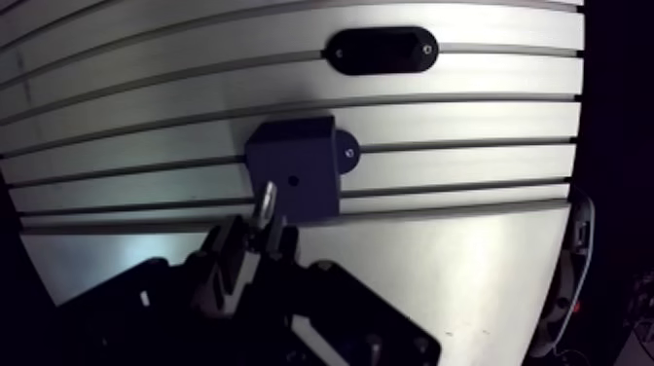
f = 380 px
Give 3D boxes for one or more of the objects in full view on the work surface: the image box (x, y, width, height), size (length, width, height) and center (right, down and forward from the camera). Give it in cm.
black oval plate: [322, 27, 117, 49], [10.5, 4.2, 1.7], [5.1, -12.3, 32.9] cm

